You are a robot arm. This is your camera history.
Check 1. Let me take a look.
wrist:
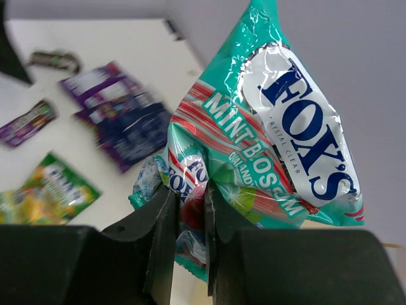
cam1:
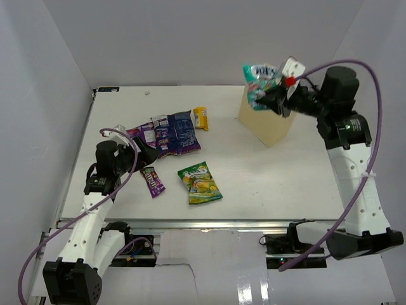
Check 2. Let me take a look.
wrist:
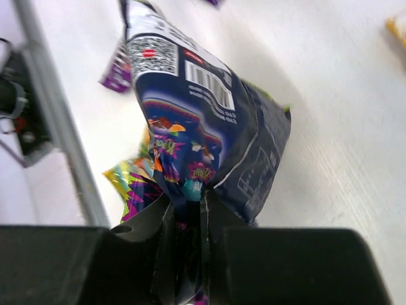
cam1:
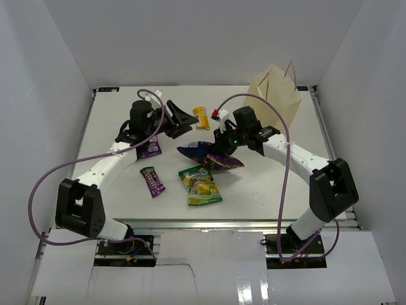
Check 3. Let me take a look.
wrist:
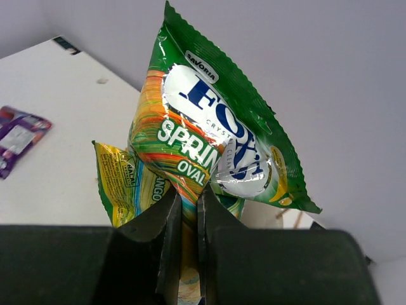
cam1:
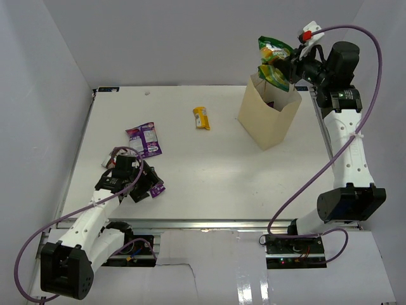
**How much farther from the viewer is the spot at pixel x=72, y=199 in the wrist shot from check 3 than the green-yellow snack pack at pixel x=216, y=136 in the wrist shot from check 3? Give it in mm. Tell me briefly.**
The spot at pixel x=72, y=199 in the wrist shot from check 3 is 430mm farther back.

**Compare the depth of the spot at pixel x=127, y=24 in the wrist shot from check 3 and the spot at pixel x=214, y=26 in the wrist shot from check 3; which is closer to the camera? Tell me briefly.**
Pretty sure it's the spot at pixel x=214, y=26 in the wrist shot from check 3.

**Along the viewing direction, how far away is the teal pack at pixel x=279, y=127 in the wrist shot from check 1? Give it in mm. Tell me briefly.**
121mm or so.

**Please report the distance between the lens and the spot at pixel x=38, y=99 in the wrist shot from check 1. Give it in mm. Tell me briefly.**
Looks like 589mm.

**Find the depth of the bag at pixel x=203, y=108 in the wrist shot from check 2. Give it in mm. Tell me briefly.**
Depth: 126mm.

